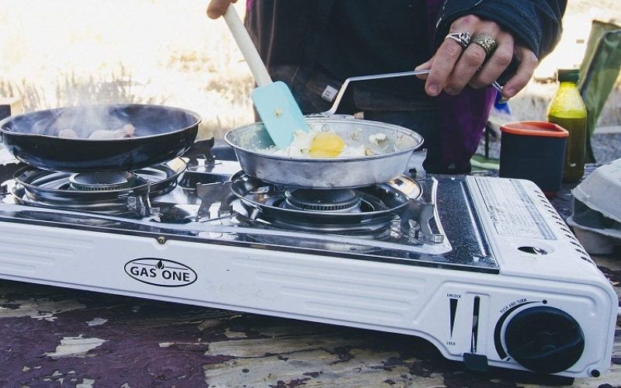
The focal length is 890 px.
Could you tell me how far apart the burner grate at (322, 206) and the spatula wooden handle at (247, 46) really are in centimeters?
24.9cm
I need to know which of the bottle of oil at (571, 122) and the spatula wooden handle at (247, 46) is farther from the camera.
the bottle of oil
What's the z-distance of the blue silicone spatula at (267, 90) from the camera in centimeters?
96.3cm
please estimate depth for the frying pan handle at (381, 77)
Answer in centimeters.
93.2cm
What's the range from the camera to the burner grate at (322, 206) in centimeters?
85.6cm
